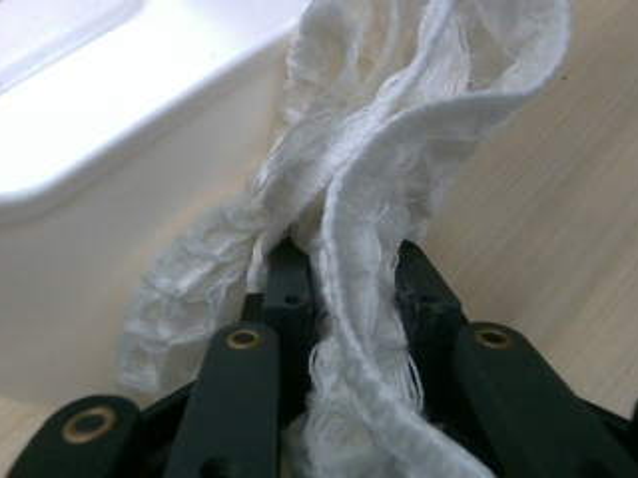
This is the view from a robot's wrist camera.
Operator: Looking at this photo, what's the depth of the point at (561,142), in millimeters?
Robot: around 173 millimeters
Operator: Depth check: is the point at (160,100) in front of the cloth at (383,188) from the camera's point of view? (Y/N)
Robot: N
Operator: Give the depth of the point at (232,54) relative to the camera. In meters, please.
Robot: around 0.241 meters
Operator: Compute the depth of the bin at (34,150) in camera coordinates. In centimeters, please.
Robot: around 21.7 centimeters
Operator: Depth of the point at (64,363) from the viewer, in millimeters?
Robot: around 152 millimeters
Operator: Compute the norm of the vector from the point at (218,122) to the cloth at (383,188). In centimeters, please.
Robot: around 14.0 centimeters
